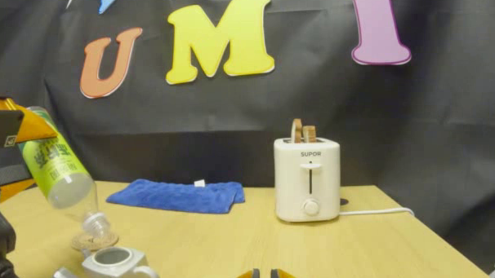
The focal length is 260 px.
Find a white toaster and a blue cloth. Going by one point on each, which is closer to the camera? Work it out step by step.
White toaster: pixel (305, 160), depth ≈ 46.0 cm
Blue cloth: pixel (145, 194), depth ≈ 62.5 cm
Comparison: 46.0 < 62.5
Closer: white toaster
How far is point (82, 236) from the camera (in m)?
0.359
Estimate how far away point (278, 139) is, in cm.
70.5
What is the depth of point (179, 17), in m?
0.733
